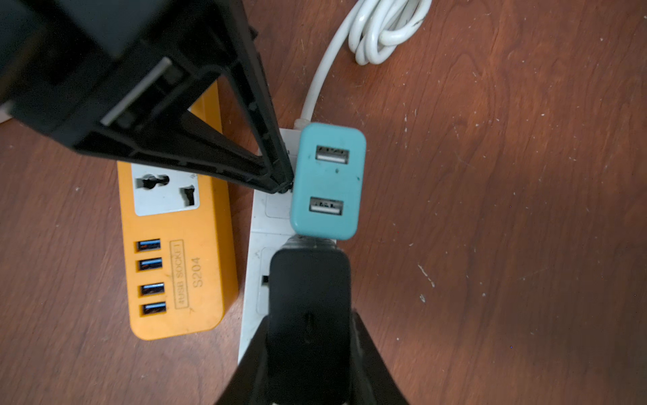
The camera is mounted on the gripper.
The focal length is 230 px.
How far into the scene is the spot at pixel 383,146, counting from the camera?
I'd estimate 16.7 centimetres.
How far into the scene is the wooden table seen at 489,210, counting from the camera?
I'd estimate 17.2 centimetres.
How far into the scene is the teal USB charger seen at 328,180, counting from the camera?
I'd estimate 8.5 centimetres.
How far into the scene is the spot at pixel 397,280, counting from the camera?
I'd estimate 16.3 centimetres.
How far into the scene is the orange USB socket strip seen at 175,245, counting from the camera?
I'd estimate 12.1 centimetres.
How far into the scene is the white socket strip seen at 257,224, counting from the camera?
I'd estimate 12.5 centimetres.
